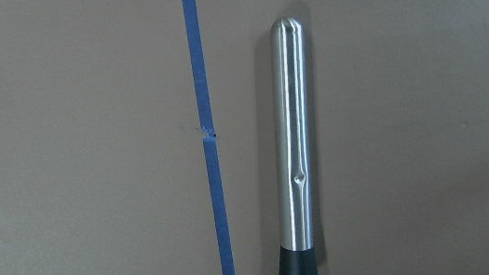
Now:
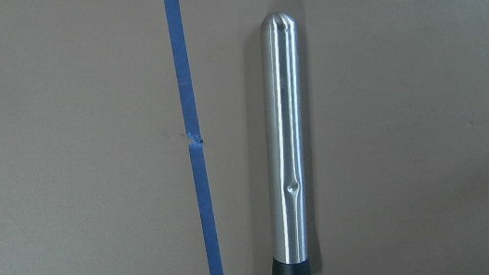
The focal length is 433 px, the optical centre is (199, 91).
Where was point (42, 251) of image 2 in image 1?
[64, 236]
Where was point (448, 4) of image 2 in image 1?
[442, 12]
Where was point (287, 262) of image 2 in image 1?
[293, 249]
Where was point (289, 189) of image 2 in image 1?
[296, 180]
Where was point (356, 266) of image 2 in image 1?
[358, 257]
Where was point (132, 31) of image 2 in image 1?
[154, 32]
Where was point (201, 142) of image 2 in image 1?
[214, 135]
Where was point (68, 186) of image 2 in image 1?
[91, 175]
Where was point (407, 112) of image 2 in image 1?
[405, 111]
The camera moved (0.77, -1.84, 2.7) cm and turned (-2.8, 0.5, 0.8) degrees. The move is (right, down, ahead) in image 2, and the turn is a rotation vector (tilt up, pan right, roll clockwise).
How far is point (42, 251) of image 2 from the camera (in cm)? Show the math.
Match in image 1: (64, 236)
Lens distortion: small
Without the rotation = (64, 236) rotated by (2.8, -0.5, -0.8) degrees = (64, 215)
Shift in y = 215 - 251 = -36 px
Pixels from centre = 215 - 91 = 124 px
Depth = (focal length × move down - pixels from centre × move ahead) / shift = (433 × (-1.84) - 124 × 2.7) / (-36) = (-796.72 - 334.8) / (-36) = -1131.52 / (-36) = 31.4 cm
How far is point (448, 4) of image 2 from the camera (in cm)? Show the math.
Match in image 1: (442, 12)
Lens distortion: small
Without the rotation = (442, 12) rotated by (2.8, -0.5, -0.8) degrees = (438, -13)
Shift in y = -13 - 4 = -17 px
Pixels from centre = -13 - 91 = -104 px
Depth = (focal length × move down - pixels from centre × move ahead) / shift = (433 × (-1.84) - (-104) × 2.7) / (-17) = (-796.72 - (-280.8)) / (-17) = -515.92 / (-17) = 30.3 cm
